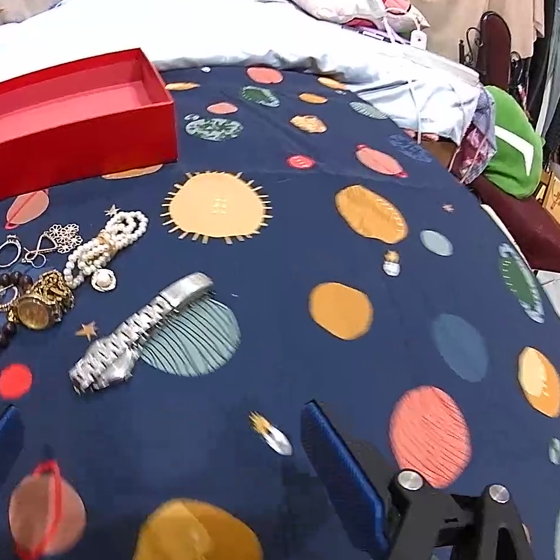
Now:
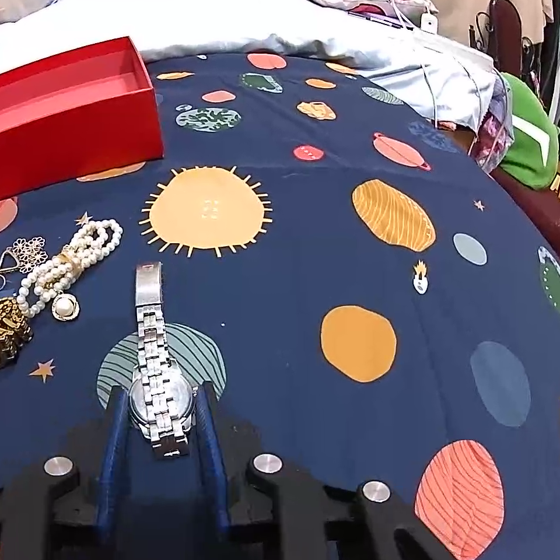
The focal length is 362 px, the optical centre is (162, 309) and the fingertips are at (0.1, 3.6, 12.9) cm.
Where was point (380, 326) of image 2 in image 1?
[358, 298]
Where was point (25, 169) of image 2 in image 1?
[54, 166]
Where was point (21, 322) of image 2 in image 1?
[67, 290]
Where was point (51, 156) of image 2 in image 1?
[76, 156]
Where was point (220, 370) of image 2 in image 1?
[235, 329]
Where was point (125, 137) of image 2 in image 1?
[143, 143]
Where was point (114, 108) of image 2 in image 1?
[135, 118]
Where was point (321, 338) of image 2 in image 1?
[310, 305]
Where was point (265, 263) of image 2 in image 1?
[266, 251]
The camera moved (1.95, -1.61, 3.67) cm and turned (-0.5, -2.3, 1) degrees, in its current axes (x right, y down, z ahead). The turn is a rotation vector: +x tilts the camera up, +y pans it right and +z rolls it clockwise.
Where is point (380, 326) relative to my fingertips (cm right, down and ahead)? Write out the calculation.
Match in image 1: (358, 298)
Lens distortion: too large to triangulate
Depth ~ 13.3 cm
Right of the camera ~ 9.2 cm
Down from the camera ~ 0.7 cm
Offset = (right, down, depth) - fingertips = (9.2, 0.7, 13.3) - (0.1, 3.6, 12.9) = (9.1, -2.9, 0.4) cm
Between the fingers? no
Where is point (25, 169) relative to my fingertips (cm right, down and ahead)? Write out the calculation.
Match in image 1: (54, 166)
Lens distortion: too large to triangulate
Depth ~ 21.3 cm
Right of the camera ~ -9.0 cm
Down from the camera ~ -9.2 cm
Offset = (right, down, depth) - fingertips = (-9.0, -9.2, 21.3) - (0.1, 3.6, 12.9) = (-9.1, -12.8, 8.4) cm
Between the fingers? no
